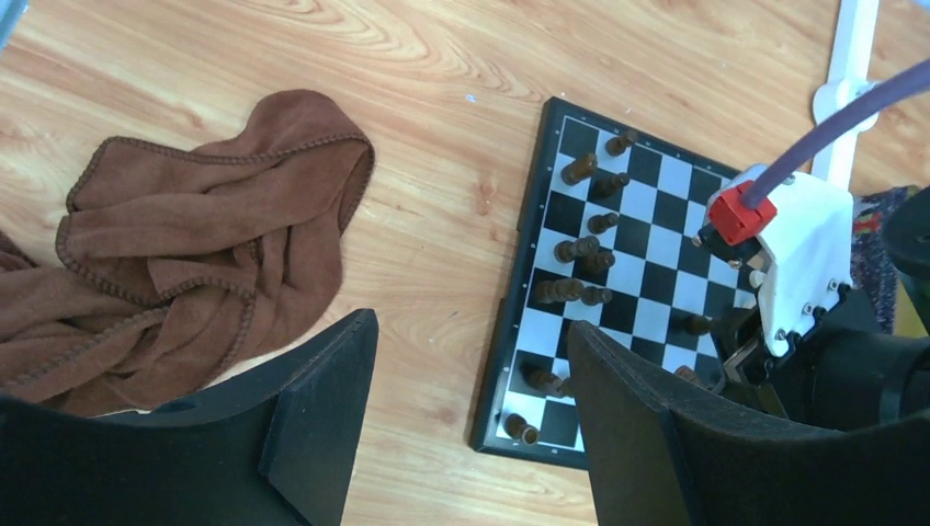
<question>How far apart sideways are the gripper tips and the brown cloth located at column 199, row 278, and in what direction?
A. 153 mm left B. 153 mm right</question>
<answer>A</answer>
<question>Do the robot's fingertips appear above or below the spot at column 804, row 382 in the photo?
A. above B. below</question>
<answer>A</answer>
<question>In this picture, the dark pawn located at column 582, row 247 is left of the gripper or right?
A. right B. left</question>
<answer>A</answer>
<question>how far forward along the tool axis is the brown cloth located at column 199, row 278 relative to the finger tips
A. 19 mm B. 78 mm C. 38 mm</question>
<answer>B</answer>
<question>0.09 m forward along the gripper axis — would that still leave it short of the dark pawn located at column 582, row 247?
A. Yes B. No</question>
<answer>A</answer>
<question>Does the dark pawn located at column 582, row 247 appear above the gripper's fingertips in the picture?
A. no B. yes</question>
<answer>B</answer>
